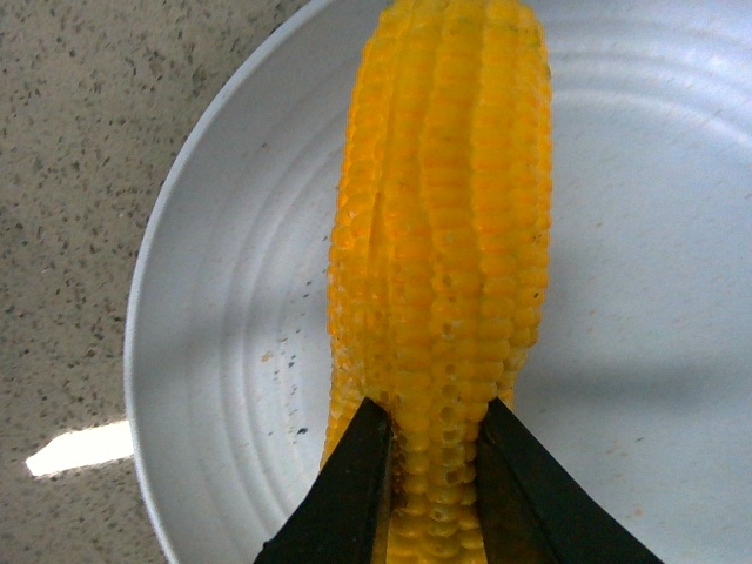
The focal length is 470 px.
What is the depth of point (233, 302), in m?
0.129
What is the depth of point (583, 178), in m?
0.116
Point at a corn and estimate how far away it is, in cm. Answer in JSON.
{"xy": [440, 249], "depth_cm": 7.8}
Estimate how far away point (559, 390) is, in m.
0.125
